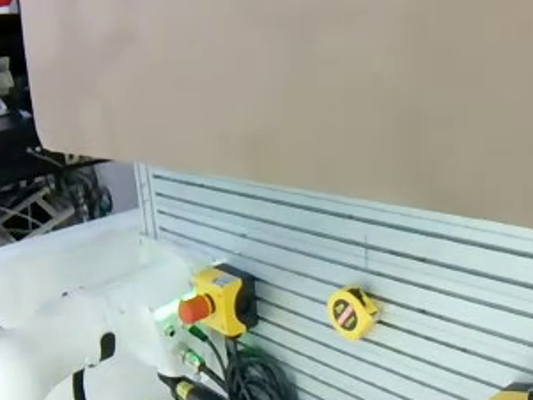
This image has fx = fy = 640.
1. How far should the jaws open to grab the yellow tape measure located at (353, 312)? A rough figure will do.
6 cm
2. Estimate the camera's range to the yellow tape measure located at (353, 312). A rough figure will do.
74 cm
